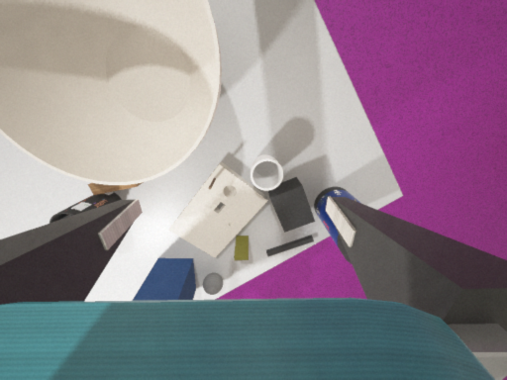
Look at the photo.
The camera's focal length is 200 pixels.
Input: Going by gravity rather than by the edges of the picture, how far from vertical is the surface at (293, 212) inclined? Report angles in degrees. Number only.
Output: 90
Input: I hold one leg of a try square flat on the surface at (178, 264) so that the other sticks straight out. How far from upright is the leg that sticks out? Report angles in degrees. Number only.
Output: 90
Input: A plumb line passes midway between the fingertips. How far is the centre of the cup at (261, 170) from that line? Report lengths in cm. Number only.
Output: 5.2
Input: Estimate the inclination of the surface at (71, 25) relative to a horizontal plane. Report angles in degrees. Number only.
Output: 52
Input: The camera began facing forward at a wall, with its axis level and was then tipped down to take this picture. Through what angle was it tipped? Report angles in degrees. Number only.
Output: 68
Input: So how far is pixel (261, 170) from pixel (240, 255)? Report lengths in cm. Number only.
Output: 14.4
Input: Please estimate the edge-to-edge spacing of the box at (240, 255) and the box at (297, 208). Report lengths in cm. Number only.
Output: 6.8
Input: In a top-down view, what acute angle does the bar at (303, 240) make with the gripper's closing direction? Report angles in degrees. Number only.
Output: 22
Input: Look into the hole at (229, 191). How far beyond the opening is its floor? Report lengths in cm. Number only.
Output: 0.8
